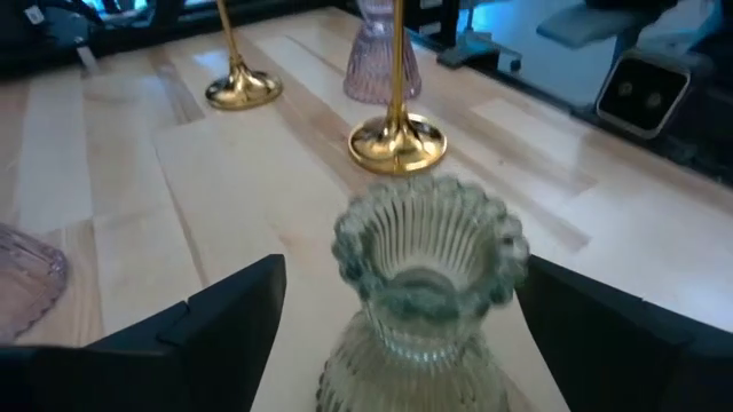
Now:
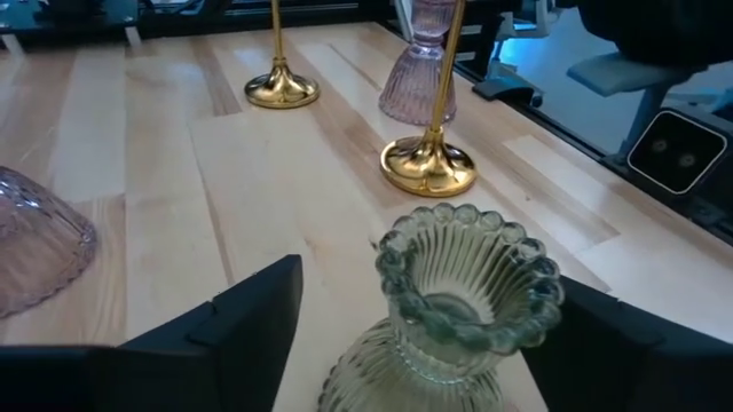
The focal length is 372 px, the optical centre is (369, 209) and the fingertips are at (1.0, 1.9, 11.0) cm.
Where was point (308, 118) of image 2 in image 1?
[273, 114]
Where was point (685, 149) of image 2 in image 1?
[651, 88]
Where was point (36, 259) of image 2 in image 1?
[4, 295]
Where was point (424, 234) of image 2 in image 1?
[382, 211]
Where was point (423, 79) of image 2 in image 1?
[381, 57]
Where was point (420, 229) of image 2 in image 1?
[377, 207]
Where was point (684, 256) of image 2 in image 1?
[663, 196]
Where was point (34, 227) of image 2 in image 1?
out of view
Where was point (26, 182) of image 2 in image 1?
out of view
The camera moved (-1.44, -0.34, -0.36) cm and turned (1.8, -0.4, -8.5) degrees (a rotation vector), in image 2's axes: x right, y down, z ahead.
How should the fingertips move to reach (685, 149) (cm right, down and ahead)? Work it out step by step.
In image 1: (651, 88)
Lens distortion: small
Without the rotation = (651, 88) rotated by (-1.8, 0.4, 8.5) degrees = (667, 143)
Disparity in x = 667 - 685 = -18 px
Pixels from centre = 667 - 369 = 298 px
Depth = (focal length * move right - pixels from centre * move ahead) / disparity = (372 * (-1.44) - 298 * (-0.36)) / (-18) = (-535.68 - (-107.28)) / (-18) = -428.4 / (-18) = 23.8 cm
Right of the camera: about 20.5 cm
Down from the camera: about -3.9 cm
Offset = (right, down, depth) - fingertips = (20.5, -3.9, 23.8) - (1.0, 1.9, 11.0) = (19.5, -5.8, 12.8) cm
Between the fingers? no
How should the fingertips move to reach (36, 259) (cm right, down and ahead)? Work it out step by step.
In image 1: (4, 295)
Lens distortion: small
Without the rotation = (4, 295) rotated by (-1.8, 0.4, 8.5) degrees = (-2, 252)
Disparity in x = -2 - 36 = -38 px
Pixels from centre = -2 - 369 = -371 px
Depth = (focal length * move right - pixels from centre * move ahead) / disparity = (372 * (-1.44) - (-371) * (-0.36)) / (-38) = (-535.68 - 133.56) / (-38) = -669.24 / (-38) = 17.6 cm
Right of the camera: about -16.0 cm
Down from the camera: about 2.4 cm
Offset = (right, down, depth) - fingertips = (-16.0, 2.4, 17.6) - (1.0, 1.9, 11.0) = (-17.0, 0.5, 6.6) cm
Between the fingers? no
